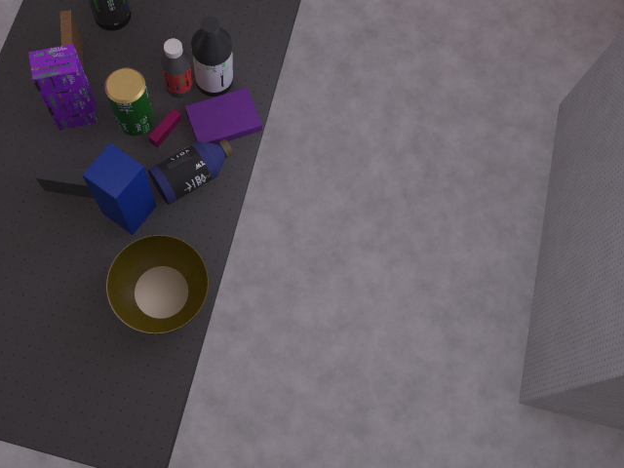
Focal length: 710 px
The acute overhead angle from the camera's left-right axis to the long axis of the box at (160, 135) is 55 deg.
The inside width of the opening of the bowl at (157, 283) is 6.1 in.
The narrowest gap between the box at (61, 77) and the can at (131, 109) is 1.2 in.
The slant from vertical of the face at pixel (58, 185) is 1 deg.
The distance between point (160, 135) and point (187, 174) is 4.4 in.
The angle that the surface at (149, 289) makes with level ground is 0 deg.
